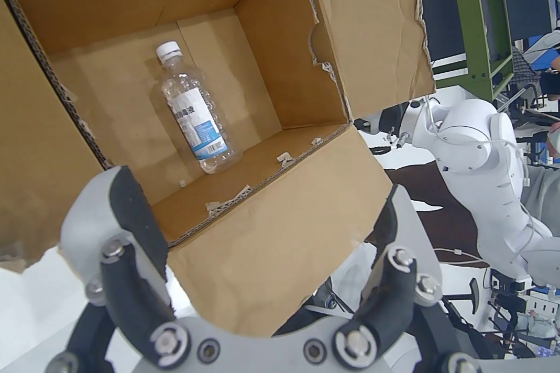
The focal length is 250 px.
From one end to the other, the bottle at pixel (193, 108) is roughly 184 mm.
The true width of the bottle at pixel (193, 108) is 57 mm.
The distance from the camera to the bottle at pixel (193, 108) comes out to 328 mm.
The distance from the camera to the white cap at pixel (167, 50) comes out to 322 mm.
